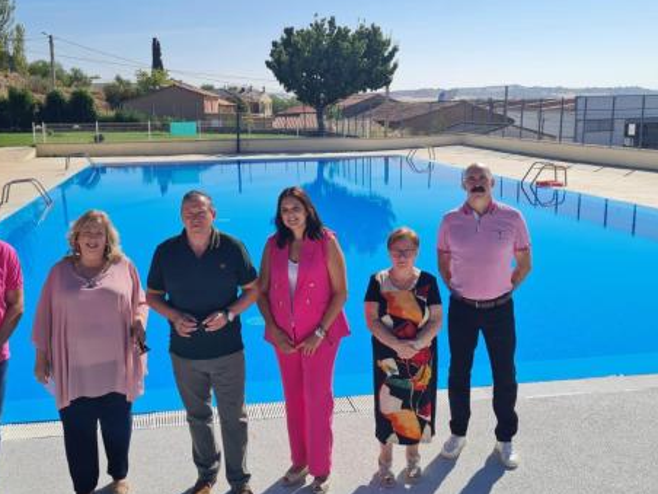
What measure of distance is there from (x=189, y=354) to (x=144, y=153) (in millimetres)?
26497

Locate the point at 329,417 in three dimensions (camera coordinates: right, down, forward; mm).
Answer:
(2, 844, 3310)

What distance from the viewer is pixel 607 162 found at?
72.2 feet

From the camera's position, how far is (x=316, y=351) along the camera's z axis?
128 inches

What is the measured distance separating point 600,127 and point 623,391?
33653 mm

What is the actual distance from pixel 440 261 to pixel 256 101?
7416cm

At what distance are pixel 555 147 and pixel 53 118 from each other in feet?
91.6

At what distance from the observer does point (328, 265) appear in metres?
3.23

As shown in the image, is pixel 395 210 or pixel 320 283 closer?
pixel 320 283

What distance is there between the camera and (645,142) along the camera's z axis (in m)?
34.2

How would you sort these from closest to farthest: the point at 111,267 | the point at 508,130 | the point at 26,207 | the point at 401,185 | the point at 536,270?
the point at 111,267, the point at 536,270, the point at 26,207, the point at 401,185, the point at 508,130

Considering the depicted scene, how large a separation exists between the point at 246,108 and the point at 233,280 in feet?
211

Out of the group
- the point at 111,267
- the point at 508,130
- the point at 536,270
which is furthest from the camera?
the point at 508,130

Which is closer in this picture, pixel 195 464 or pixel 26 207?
pixel 195 464

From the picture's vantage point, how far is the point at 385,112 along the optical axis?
179 feet

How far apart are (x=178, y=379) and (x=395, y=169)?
2106cm

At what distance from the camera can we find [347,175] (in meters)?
22.3

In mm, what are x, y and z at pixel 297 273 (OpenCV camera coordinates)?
(-151, 126, 3199)

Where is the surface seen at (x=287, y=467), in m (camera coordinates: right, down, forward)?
(-0.22, 1.16, 3.50)

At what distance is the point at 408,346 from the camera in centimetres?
324

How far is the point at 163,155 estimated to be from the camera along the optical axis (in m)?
28.2

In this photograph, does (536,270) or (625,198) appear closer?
(536,270)

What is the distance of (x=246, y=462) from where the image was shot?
338 centimetres
